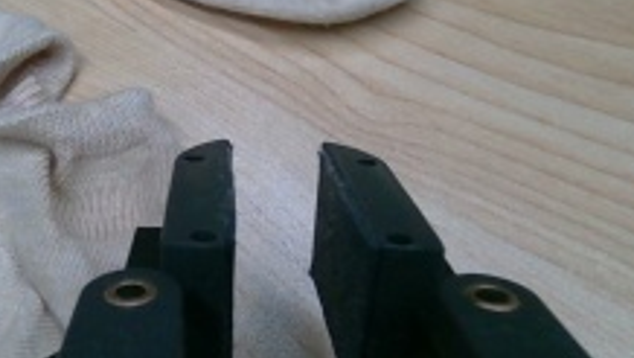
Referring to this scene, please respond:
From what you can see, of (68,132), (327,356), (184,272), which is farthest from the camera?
(68,132)

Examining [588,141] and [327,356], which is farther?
[588,141]

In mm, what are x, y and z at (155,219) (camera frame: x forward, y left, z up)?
(126, 33, -8)

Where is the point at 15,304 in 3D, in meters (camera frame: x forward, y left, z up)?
(0.116, 0.058, -0.024)

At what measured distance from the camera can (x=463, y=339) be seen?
0.217 ft

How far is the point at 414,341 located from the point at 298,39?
100 millimetres

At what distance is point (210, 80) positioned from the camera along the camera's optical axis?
151 millimetres

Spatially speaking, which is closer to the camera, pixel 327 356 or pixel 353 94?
pixel 327 356

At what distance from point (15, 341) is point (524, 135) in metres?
0.11

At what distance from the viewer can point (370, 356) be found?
0.256 feet

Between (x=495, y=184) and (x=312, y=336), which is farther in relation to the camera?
(x=495, y=184)

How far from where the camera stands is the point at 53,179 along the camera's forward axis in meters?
0.13

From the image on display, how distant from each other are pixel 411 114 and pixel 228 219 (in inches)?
3.12

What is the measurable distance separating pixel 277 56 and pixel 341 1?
0.02 meters

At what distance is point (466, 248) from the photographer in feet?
0.42

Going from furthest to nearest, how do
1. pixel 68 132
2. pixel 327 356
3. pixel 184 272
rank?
pixel 68 132 → pixel 327 356 → pixel 184 272

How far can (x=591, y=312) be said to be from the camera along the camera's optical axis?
4.85 inches

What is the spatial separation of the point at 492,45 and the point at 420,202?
0.05 metres

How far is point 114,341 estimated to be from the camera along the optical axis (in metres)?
0.06

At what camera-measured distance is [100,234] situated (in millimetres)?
125

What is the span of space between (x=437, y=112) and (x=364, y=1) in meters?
0.04

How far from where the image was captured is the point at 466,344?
0.215 feet

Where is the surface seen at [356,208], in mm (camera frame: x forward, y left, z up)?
(82, -5, -4)
